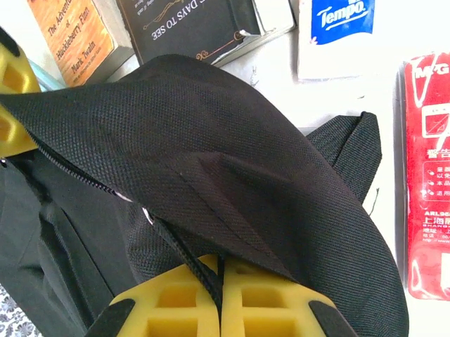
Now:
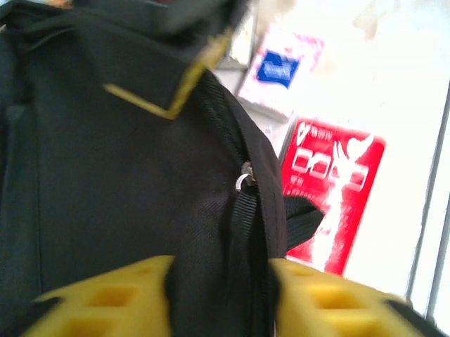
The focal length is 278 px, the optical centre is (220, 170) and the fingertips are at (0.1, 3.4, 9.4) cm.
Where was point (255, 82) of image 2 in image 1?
[314, 46]
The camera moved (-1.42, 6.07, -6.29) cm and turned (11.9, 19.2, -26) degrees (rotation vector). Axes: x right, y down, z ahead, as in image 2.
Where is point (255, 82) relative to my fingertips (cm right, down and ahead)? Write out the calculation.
Match in image 1: (314, 46)
Lens distortion: small
Corrected for the turn = (314, 46) rotated by (-11.9, -19.2, 26) degrees = (245, 142)
Shift in y = 142 - 82 = 60 px
Pixels from centre = 142 - 170 = -28 px
Depth = (focal length * move down - pixels from centre * move ahead) / shift = (278 * 6.07 - (-28) * (-6.29)) / 60 = (1687.46 - 176.12) / 60 = 1511.34 / 60 = 25.2 cm
Right of the camera = (x - centre x) * depth / focal length = (255 - 220) * 25.2 / 278 = 3.2 cm
Down from the camera = (y - centre y) * depth / focal length = (82 - 170) * 25.2 / 278 = -8.0 cm
Offset = (right, down, depth) - fingertips = (3.2, -8.0, 25.2) - (0.1, 3.4, 9.4) = (3.1, -11.4, 15.8) cm
Between the fingers? no
